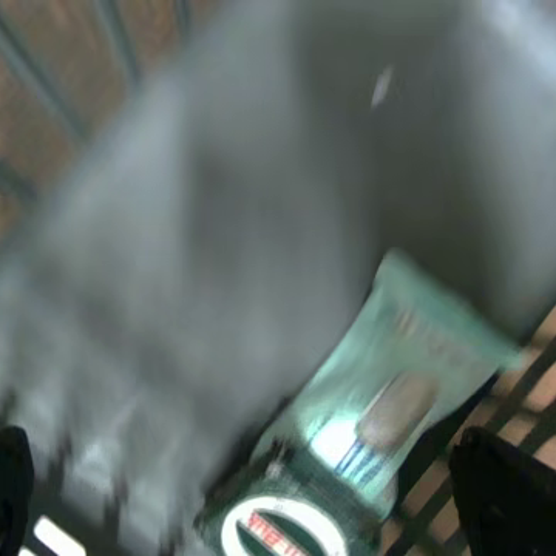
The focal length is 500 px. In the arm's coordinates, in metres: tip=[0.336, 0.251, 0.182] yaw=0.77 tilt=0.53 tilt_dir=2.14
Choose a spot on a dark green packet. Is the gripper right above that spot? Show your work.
Dark green packet: pixel (281, 510)
Going straight down, the gripper lands at: (199, 364)
Error right in the image ~ 0.034 m
Error up in the image ~ -0.058 m
Image right, in the arm's axes = (cos(yaw), sin(yaw)) = (cos(0.77), sin(0.77)) = (0.718, 0.696)
Image up, in the arm's axes = (-sin(yaw), cos(yaw)) = (-0.696, 0.718)
Move = error right * image right + error up * image up = 0.034 * (0.718, 0.696) + (-0.058) * (-0.696, 0.718) = (0.065, -0.018) m
New position = tip + move = (0.336, 0.251) + (0.065, -0.018) = (0.401, 0.233) m
Length of the move = sqrt(0.065**2 + (-0.018)**2) = 0.067 m
Lined up (within 0.02 m)? 0.067 >= 0.02, so no
